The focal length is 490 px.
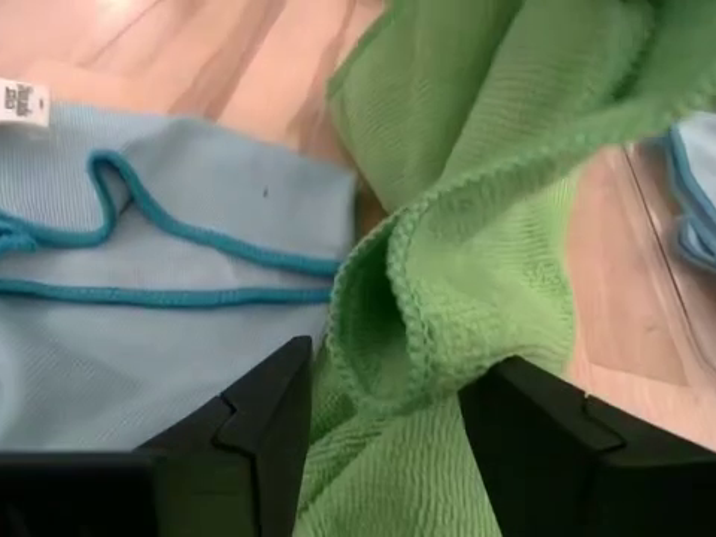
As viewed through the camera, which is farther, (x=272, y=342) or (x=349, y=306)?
(x=272, y=342)

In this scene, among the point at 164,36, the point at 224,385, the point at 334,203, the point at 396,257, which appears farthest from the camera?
the point at 164,36

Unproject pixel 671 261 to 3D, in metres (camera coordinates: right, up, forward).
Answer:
(0.167, 0.004, 0.263)

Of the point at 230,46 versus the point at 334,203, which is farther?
the point at 230,46

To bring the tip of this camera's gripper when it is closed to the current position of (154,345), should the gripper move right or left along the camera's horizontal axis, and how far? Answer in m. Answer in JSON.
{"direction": "left", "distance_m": 0.070}

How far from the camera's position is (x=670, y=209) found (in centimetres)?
29.6

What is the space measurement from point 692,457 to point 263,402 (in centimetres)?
5.5

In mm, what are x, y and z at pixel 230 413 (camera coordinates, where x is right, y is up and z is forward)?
(-18, -20, 67)

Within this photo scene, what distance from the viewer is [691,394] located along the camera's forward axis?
0.207 meters

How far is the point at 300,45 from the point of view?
307 millimetres

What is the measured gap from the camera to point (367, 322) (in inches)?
4.04

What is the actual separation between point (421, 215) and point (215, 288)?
10.3 centimetres

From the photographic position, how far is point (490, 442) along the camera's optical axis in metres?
0.088

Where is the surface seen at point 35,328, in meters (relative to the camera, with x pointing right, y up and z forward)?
(-0.095, -0.018, 0.136)

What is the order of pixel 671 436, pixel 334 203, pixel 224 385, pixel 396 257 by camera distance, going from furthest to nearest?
pixel 334 203 → pixel 224 385 → pixel 396 257 → pixel 671 436

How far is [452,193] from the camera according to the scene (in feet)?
0.296

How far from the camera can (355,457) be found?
0.128m

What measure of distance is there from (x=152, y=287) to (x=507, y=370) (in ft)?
0.414

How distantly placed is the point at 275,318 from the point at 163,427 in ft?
0.183

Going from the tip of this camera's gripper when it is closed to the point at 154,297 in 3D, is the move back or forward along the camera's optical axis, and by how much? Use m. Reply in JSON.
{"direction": "forward", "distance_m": 0.051}

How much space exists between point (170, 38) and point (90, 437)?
239 mm

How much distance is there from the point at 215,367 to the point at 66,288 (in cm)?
5.6

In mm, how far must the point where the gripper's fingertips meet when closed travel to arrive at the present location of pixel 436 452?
31

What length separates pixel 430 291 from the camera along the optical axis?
0.087 meters

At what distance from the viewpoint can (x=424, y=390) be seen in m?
0.086

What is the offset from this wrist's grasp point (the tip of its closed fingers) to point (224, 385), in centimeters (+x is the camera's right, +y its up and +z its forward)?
(-4.6, -1.6, 3.3)

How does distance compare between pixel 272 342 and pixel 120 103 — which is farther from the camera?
pixel 120 103
